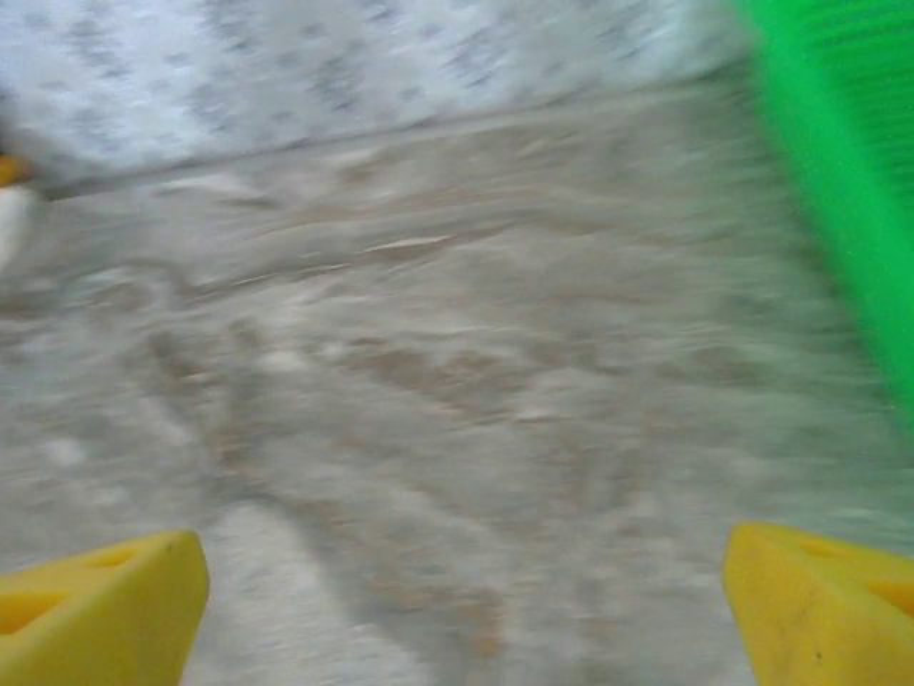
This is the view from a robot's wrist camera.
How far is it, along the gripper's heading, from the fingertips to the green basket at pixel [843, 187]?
About 0.157 m along the axis.

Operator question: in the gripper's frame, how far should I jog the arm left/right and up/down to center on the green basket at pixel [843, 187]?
Go 0.153 m right and 0.034 m up.

